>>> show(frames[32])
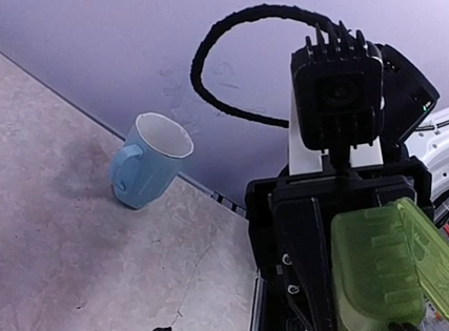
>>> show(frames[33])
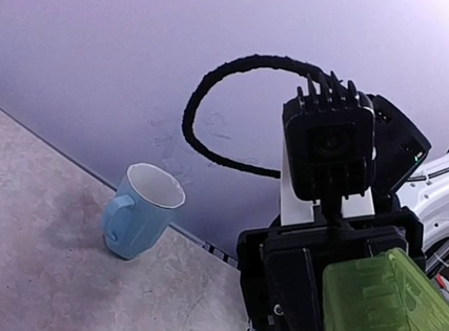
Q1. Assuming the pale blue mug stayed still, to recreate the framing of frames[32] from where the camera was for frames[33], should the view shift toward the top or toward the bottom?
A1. toward the bottom

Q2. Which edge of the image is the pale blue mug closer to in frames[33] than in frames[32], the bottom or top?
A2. bottom

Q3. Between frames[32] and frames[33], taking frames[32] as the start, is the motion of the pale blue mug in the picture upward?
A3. no

